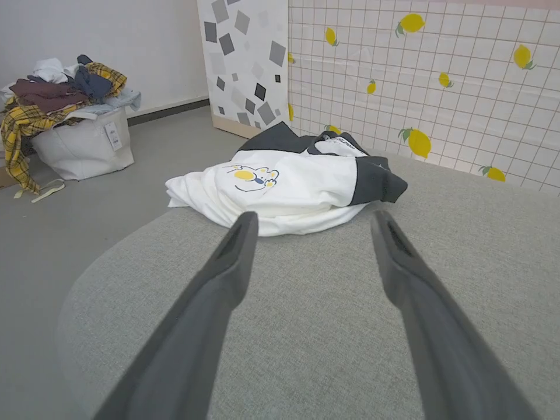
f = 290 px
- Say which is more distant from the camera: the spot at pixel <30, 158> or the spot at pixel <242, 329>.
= spot at pixel <30, 158>
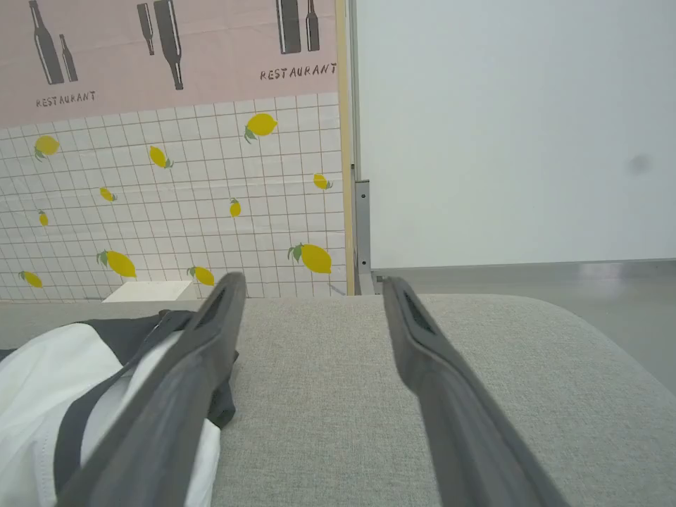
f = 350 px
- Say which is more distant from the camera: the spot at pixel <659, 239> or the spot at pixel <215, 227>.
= spot at pixel <659, 239>
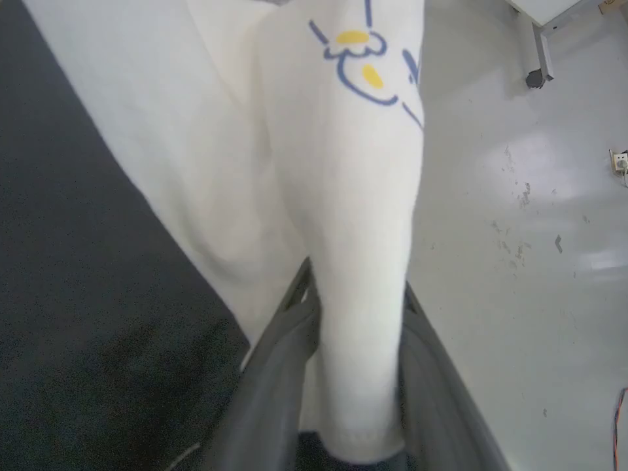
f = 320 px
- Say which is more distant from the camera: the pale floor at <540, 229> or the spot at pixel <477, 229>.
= pale floor at <540, 229>
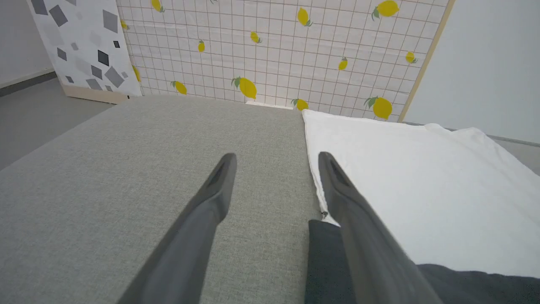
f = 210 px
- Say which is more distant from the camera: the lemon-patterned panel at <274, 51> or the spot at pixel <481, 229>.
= lemon-patterned panel at <274, 51>
